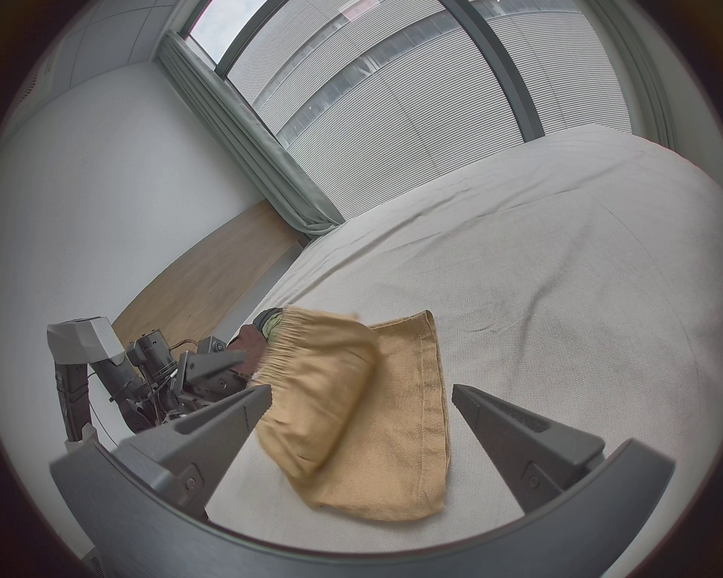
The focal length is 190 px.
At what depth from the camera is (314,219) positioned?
4.289 feet

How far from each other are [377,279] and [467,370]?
1.001 feet

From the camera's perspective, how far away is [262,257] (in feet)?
3.759

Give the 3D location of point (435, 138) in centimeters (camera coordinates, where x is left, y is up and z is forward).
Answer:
(-41.2, 83.0, 86.5)

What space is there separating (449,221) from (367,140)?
0.884 meters

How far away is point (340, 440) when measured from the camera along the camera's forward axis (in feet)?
0.658

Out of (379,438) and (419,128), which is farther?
(419,128)

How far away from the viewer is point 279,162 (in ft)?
3.483

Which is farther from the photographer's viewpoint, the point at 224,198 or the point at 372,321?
the point at 224,198

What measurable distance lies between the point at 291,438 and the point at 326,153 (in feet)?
4.526

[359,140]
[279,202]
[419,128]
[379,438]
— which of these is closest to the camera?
[379,438]

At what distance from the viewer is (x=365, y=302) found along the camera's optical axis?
42.1 centimetres

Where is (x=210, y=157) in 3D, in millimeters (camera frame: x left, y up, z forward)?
(1053, 931, 986)

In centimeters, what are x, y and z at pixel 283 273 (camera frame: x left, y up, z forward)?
(51.1, 10.9, 124.0)

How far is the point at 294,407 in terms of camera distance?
0.578 ft

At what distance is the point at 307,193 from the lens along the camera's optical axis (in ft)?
3.928

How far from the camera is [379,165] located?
3.454 feet

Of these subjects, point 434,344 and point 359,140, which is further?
point 359,140

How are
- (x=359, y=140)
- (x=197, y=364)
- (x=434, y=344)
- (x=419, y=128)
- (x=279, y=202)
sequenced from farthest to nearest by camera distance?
1. (x=279, y=202)
2. (x=359, y=140)
3. (x=419, y=128)
4. (x=434, y=344)
5. (x=197, y=364)

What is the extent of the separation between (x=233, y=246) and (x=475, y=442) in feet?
4.220

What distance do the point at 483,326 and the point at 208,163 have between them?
5.516ft

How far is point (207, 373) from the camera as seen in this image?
0.468ft

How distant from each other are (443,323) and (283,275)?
1.041 m
